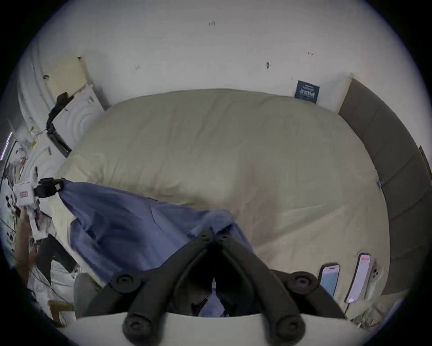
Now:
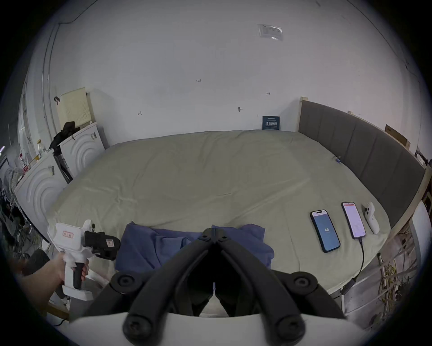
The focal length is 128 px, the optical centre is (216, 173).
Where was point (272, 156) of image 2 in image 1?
[306, 152]
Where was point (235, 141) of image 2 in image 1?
[257, 110]
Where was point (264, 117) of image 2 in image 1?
[300, 82]
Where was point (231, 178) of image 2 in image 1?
[237, 186]
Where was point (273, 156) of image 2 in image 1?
[307, 152]
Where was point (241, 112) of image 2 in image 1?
[270, 70]
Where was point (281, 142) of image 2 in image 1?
[319, 126]
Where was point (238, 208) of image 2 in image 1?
hidden
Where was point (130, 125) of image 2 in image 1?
[129, 82]
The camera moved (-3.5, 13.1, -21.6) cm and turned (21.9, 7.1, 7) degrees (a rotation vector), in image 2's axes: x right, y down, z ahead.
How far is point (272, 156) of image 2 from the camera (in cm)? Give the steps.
Same point in image 1: (306, 152)
Lens distortion: too large to triangulate
Depth by eye ~ 63.1 cm
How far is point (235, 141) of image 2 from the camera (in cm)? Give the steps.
Same point in image 1: (257, 110)
Lens distortion: too large to triangulate
Depth by eye ~ 84.6 cm
